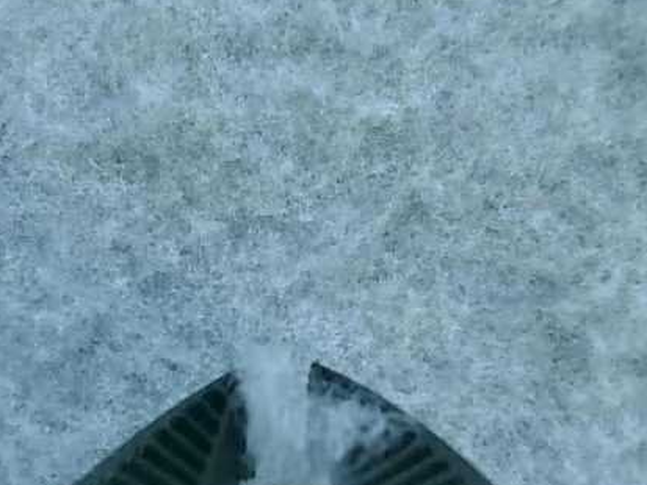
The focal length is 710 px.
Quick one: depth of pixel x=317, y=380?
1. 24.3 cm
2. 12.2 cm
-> 2. 12.2 cm
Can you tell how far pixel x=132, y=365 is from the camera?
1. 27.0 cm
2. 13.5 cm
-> 2. 13.5 cm
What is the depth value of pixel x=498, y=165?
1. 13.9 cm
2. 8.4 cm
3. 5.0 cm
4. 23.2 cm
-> 1. 13.9 cm
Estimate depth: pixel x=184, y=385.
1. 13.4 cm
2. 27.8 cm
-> 1. 13.4 cm
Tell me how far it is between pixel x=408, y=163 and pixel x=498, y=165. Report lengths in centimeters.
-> 1.7 cm
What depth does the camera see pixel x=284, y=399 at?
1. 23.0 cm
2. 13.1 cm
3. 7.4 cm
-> 2. 13.1 cm
